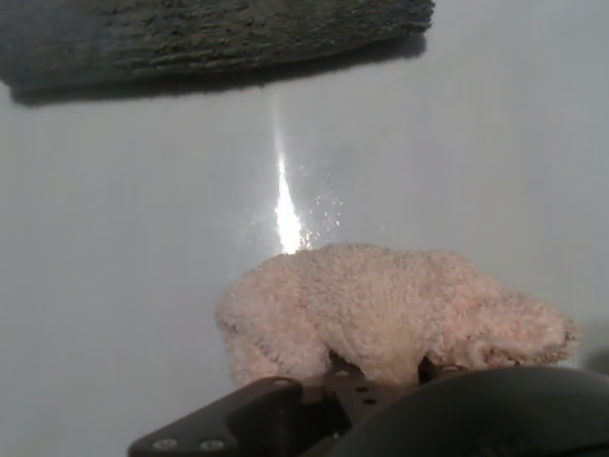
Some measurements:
If I'm looking through this camera, how far away is the spot at pixel (22, 42), in centimeters? 22.7 centimetres.
Of the spot at pixel (476, 357) and the spot at pixel (359, 42), which has the smaller depth? The spot at pixel (476, 357).
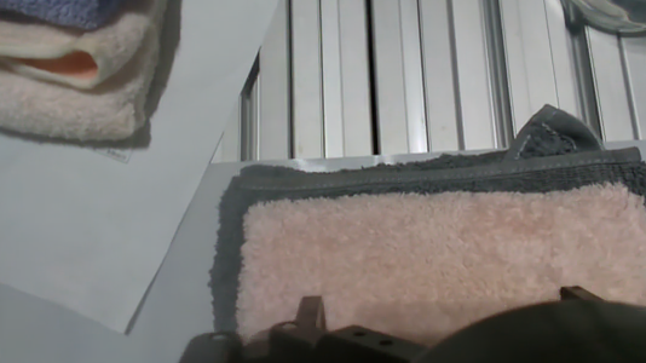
If I'm looking through this camera, how far away is the spot at pixel (211, 150), in centimeters? 29.9 centimetres.
Of the spot at pixel (335, 165) and the spot at pixel (436, 236), which has the smaller depth? The spot at pixel (436, 236).
